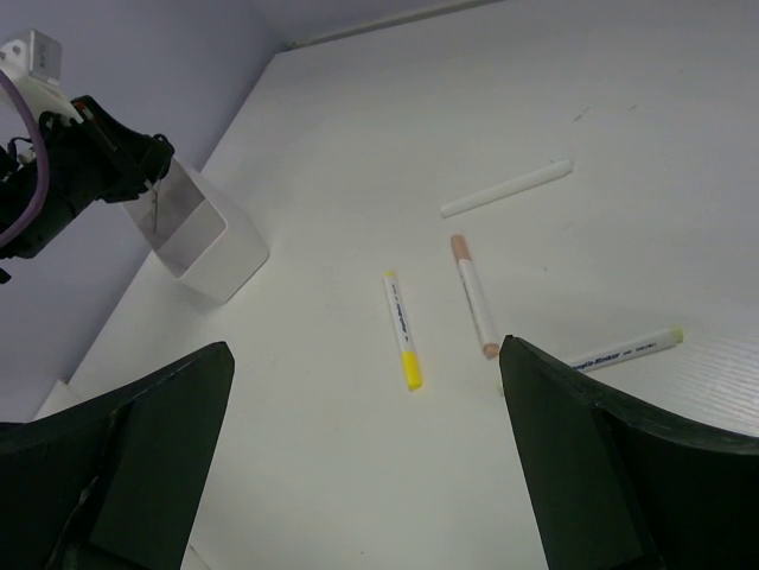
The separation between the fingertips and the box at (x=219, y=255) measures 17.3 inches.
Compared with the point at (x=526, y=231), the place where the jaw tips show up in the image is lower.
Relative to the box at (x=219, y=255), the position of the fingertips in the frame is lower.
